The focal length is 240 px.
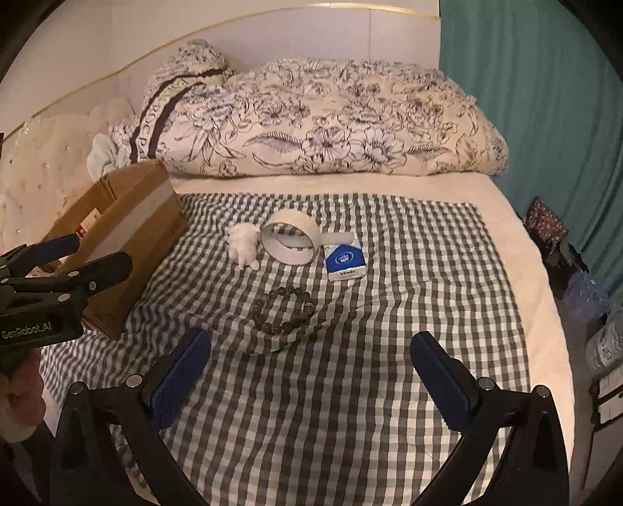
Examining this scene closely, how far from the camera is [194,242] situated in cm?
40.0

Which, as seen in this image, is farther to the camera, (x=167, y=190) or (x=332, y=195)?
(x=332, y=195)

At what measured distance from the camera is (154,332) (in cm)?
27.1

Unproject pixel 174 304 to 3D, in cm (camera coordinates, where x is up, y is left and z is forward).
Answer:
(-6.1, 19.4, 30.1)

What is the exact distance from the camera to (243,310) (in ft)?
0.993

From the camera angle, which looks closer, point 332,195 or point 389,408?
point 389,408

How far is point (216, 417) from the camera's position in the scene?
20.5cm

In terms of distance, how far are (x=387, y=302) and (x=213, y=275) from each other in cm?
25.5

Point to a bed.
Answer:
(518, 280)

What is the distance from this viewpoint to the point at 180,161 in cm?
51.2

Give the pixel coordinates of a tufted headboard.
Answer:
(43, 175)

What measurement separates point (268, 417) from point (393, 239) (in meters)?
0.300

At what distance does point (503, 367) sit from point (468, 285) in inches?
5.08

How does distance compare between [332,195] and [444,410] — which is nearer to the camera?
[444,410]

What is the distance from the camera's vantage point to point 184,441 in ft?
0.586

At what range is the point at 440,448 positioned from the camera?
161 millimetres

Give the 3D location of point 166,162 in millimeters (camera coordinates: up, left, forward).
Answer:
(263, 385, 516)

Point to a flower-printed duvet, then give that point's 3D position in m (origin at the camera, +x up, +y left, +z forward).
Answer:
(331, 121), at (0.319, -0.047, 0.479)

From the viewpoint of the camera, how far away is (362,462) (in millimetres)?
166

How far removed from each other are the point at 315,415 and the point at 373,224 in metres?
0.299
